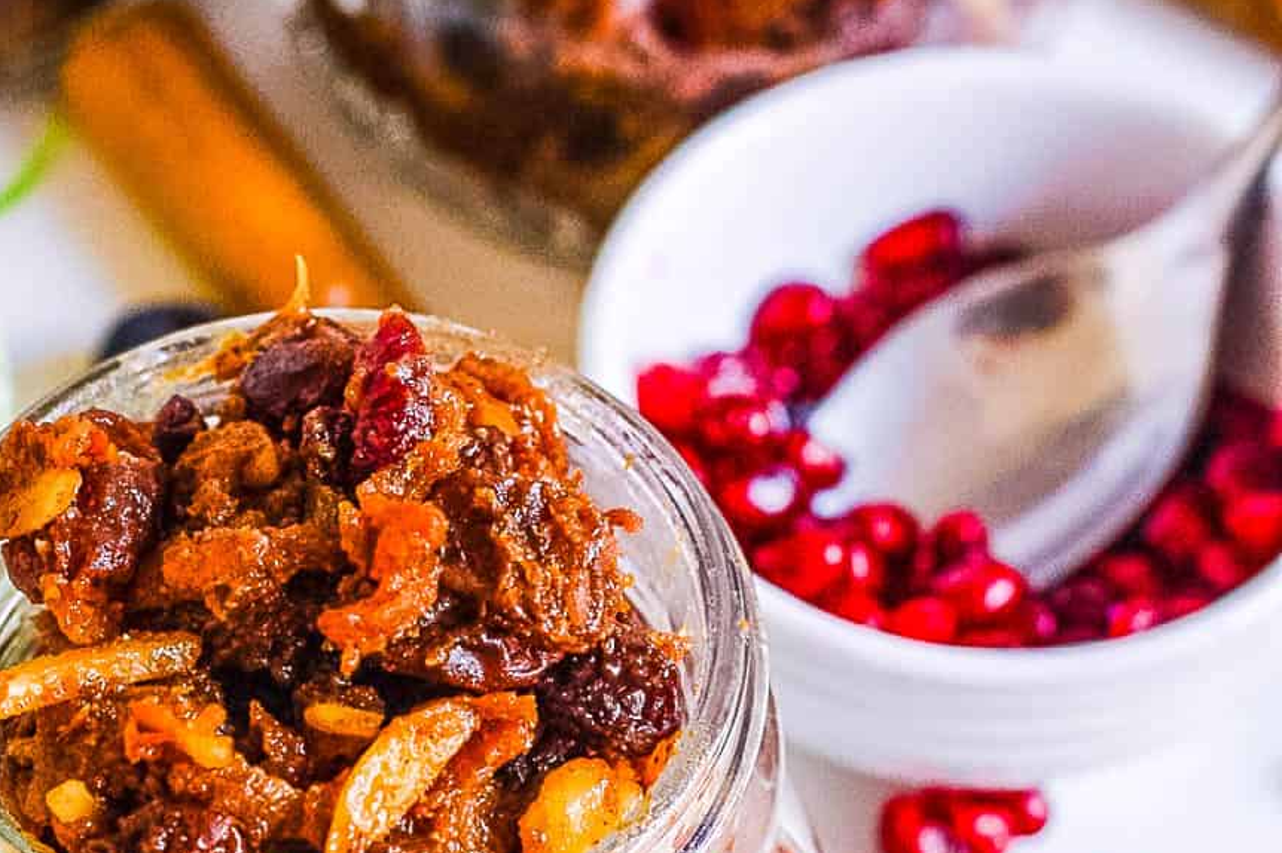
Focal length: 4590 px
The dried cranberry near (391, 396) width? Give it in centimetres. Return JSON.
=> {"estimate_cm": 0.6}
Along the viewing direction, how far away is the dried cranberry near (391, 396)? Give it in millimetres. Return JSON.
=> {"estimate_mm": 341}
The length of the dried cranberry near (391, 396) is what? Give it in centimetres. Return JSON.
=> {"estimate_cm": 1.2}
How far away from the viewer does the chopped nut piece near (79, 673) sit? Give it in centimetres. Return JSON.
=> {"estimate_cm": 33.8}
